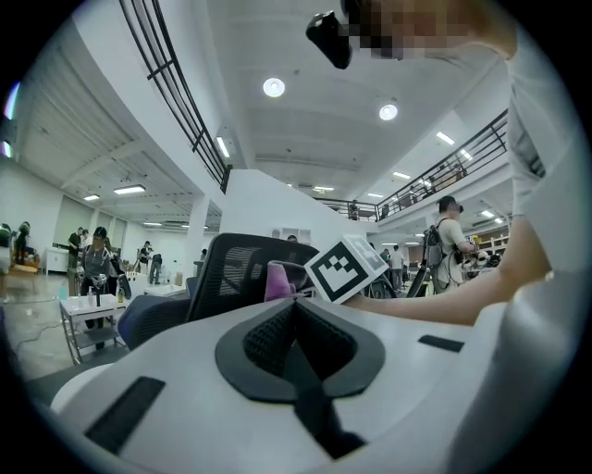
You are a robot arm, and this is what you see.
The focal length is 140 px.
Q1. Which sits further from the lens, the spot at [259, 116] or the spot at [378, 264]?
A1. the spot at [259, 116]

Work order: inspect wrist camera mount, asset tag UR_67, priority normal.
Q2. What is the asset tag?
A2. UR_67

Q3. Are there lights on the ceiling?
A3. Yes, there are several lights on the ceiling.

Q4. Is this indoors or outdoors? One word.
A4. Indoors

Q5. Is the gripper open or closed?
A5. The gripper looks closed, with its fingertips meeting.

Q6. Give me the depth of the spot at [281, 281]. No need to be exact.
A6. ~0.2 m

